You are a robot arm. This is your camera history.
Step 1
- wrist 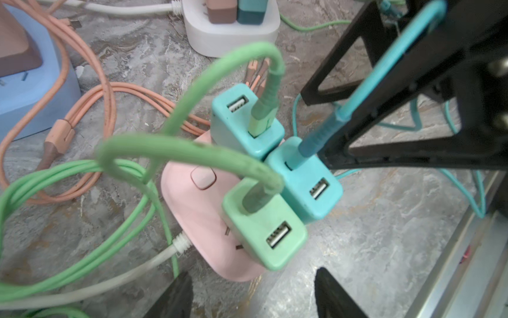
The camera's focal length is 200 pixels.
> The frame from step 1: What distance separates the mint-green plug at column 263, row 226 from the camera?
8.8 cm
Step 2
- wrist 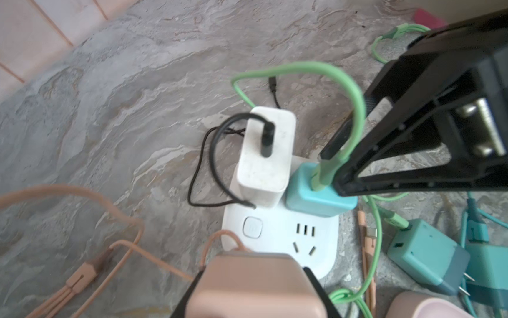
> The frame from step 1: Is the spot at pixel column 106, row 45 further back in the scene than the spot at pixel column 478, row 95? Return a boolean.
True
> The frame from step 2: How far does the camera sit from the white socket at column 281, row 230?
16.3 cm
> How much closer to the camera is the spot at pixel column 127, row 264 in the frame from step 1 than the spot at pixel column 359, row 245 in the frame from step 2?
5.1 cm
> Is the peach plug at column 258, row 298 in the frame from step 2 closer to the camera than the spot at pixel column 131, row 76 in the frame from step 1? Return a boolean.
True
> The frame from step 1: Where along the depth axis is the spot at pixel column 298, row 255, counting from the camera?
16.1 cm
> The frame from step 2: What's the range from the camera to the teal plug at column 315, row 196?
12.8 cm
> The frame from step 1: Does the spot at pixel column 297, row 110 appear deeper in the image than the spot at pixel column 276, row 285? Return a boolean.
True
